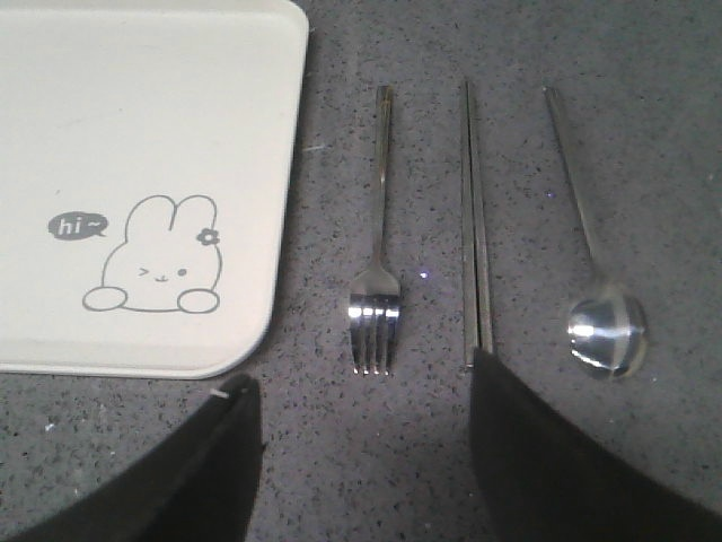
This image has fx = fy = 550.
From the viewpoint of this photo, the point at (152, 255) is 29.1 cm away.
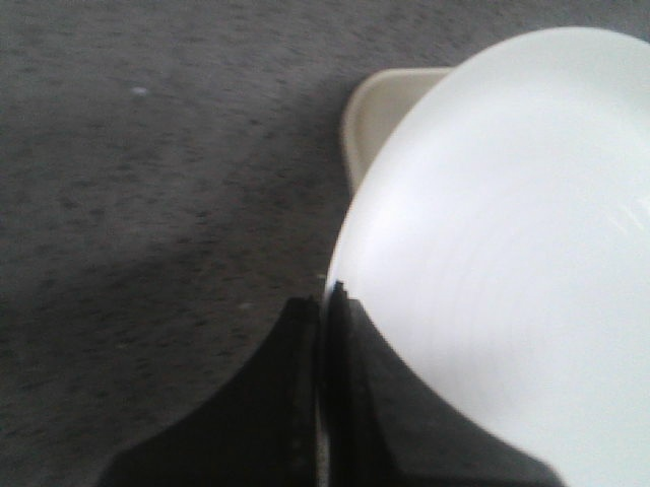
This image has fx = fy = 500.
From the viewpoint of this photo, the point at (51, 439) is 16.8 cm away.
